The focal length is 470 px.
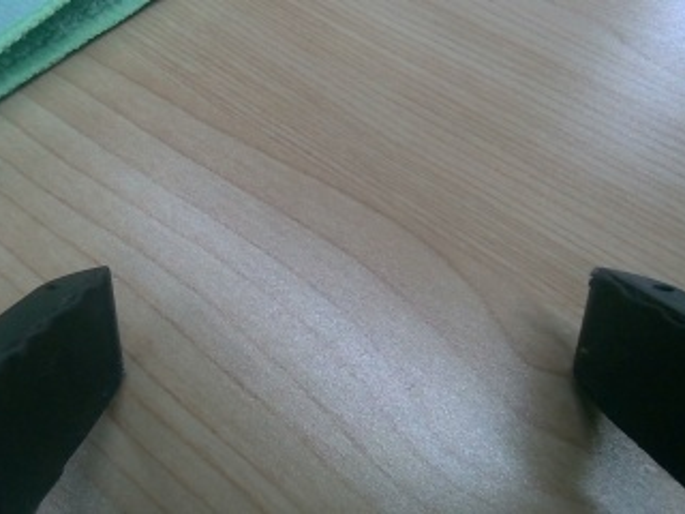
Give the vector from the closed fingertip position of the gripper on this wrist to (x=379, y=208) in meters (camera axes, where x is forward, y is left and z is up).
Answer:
(0.002, -0.009, 0.020)

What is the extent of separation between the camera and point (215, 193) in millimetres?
113

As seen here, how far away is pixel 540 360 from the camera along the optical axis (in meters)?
0.100

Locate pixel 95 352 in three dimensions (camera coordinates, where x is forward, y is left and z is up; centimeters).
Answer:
(7.2, 4.0, -1.5)

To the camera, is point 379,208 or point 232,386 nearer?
point 232,386

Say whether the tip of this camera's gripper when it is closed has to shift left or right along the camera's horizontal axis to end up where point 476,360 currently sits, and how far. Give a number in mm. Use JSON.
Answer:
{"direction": "right", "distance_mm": 28}

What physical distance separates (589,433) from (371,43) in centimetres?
11.6

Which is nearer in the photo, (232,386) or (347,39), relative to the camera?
(232,386)

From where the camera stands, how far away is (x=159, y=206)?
4.33 inches

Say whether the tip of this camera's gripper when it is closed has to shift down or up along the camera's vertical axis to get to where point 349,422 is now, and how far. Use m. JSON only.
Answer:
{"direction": "down", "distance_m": 0.024}

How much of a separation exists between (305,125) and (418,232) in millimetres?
43

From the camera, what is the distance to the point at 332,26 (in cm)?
14.3

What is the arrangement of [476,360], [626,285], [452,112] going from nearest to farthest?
[626,285] → [476,360] → [452,112]

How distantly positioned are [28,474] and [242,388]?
41mm

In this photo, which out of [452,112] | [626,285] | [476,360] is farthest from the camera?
[452,112]

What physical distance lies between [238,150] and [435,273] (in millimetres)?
58

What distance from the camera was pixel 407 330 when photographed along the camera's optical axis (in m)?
0.101

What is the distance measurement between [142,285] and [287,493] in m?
0.053

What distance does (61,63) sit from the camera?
0.426 ft

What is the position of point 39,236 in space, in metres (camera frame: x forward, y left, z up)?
(0.104, 0.072, 0.005)

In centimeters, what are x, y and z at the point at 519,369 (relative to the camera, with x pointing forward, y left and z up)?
(9.9, -3.6, -2.3)

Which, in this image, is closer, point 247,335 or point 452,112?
point 247,335

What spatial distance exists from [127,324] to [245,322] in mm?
25

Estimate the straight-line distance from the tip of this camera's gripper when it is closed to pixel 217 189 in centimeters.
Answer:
4.0

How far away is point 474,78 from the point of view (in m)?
0.136

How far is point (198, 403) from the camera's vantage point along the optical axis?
0.297ft

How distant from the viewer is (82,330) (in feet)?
0.225
